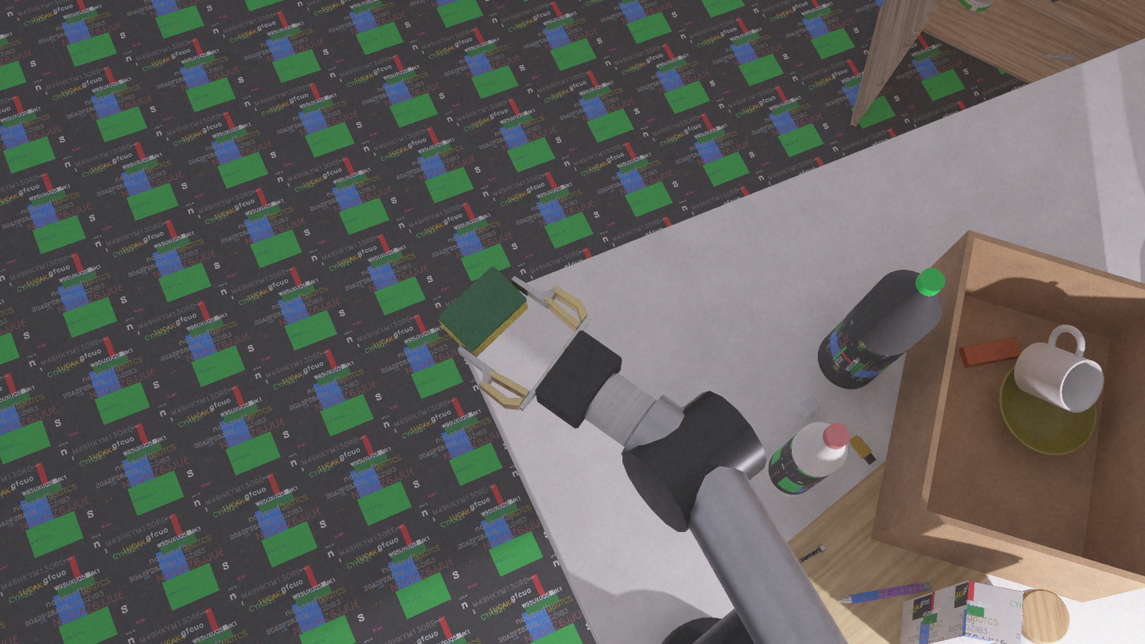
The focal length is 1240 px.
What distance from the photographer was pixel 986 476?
1.724 meters

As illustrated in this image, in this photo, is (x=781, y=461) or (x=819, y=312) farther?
(x=819, y=312)

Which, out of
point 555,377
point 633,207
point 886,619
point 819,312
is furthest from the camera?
point 633,207

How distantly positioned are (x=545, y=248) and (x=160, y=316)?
2.509ft

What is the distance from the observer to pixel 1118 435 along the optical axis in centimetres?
170.4

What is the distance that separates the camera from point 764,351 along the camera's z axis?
175.1 cm

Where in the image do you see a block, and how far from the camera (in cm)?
[990,352], 177.0 cm

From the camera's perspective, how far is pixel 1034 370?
168.9 centimetres

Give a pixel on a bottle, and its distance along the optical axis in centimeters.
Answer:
(807, 458), 154.1 centimeters

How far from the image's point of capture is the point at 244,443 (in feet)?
7.674

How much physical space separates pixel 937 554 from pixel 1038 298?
15.68 inches

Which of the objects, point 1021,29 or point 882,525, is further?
point 1021,29

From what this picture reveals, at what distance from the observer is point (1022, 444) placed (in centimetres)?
170.7

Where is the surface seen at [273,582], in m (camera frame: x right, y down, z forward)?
(-0.543, 0.473, 2.261)

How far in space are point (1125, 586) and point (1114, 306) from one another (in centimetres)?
39.5

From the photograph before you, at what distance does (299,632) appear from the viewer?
88.10 inches

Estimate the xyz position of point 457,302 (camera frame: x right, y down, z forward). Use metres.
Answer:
(-0.131, -0.022, 1.416)

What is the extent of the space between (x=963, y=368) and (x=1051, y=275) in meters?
0.180

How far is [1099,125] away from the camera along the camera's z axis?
76.52 inches
